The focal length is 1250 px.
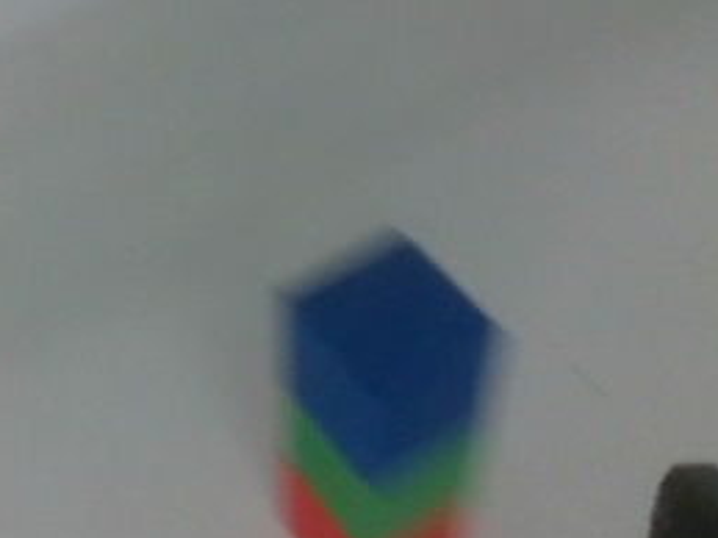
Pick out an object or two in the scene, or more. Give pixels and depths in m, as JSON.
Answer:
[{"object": "blurred blue cube", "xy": [389, 348], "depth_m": 0.396}]

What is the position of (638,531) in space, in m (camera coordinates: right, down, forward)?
(0.114, 0.107, 0.532)

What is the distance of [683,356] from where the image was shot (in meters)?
0.589

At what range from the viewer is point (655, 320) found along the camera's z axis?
0.602 metres

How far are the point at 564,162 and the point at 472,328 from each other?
28.5 centimetres

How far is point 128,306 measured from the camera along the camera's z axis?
1.957ft

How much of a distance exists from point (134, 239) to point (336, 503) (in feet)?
0.726

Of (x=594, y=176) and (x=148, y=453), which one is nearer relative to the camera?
(x=148, y=453)

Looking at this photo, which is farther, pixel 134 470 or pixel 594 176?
pixel 594 176

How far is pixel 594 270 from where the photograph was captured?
2.036ft

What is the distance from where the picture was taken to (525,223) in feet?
2.101

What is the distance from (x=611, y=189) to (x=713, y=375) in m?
0.118

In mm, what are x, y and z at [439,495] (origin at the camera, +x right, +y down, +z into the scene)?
(28, 81, 454)

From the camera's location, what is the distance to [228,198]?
0.647 m

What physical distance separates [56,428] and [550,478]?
215mm

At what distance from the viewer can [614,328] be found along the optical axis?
59.8cm

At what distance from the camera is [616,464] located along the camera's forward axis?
1.809ft

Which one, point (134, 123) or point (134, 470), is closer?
point (134, 470)
